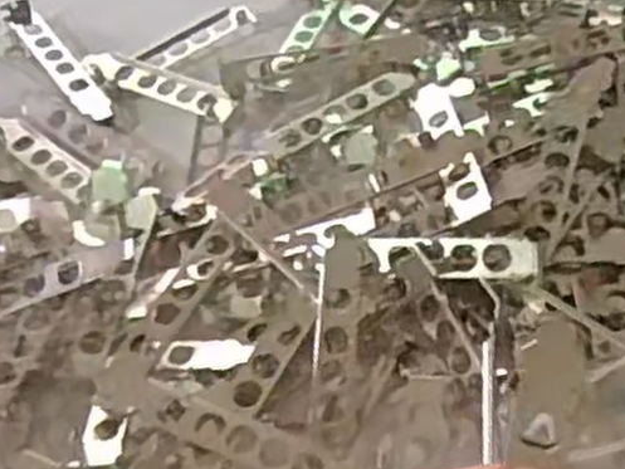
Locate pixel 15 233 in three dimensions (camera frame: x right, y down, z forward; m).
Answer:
(-0.149, -0.001, 0.492)

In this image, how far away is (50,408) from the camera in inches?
17.83

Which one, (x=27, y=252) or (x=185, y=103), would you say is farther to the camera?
(x=185, y=103)

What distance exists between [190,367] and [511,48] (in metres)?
0.255

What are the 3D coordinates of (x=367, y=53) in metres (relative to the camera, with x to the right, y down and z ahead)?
(0.032, -0.105, 0.554)

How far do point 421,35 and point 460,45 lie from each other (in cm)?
2.4

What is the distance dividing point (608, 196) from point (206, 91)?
0.787 ft

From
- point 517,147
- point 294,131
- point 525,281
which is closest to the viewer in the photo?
point 525,281

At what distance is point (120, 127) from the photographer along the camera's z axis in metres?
0.573

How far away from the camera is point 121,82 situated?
58.2 cm

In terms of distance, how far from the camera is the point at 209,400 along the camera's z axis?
1.366 ft

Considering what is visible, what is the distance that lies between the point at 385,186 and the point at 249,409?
0.134 metres

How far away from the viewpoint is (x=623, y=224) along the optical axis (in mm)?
442

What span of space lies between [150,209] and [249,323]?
0.091 m

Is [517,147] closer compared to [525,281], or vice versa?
[525,281]

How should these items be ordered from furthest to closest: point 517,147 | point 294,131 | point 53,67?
point 53,67 → point 294,131 → point 517,147

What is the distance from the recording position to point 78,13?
25.48 inches

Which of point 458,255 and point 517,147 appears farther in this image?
point 517,147

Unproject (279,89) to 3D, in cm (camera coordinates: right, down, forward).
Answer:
(-1.9, -8.5, 56.4)

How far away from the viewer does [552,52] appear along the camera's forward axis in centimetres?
52.3

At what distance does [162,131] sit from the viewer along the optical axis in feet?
1.859

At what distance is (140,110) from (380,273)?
8.14 inches

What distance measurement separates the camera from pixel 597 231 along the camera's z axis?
1.446ft
